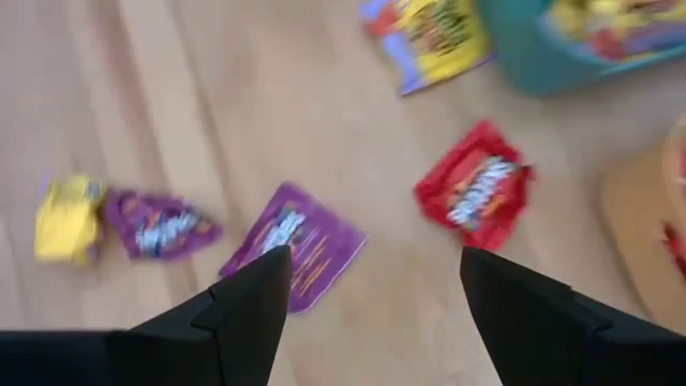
Question: Imagine showing someone this image flipped left-to-right; which object would they see farther left, the red candy packet at column 470, row 192 or the purple candy packet at column 296, row 224?
Answer: the red candy packet

Question: Suppose a hand passes sideways just in front of the lens, blocking the purple candy packet at column 296, row 224 later than the yellow packet at column 68, row 225. From which side, left or right, did it enter?
Answer: left

Question: If this photo were placed immediately to the left of another photo, would the yellow packet at column 68, row 225 be closer to the join than to this photo's outer edge?
Answer: no

Question: Is it true that the red candy packet at column 470, row 192 is anywhere but the left half of the image?
Answer: yes

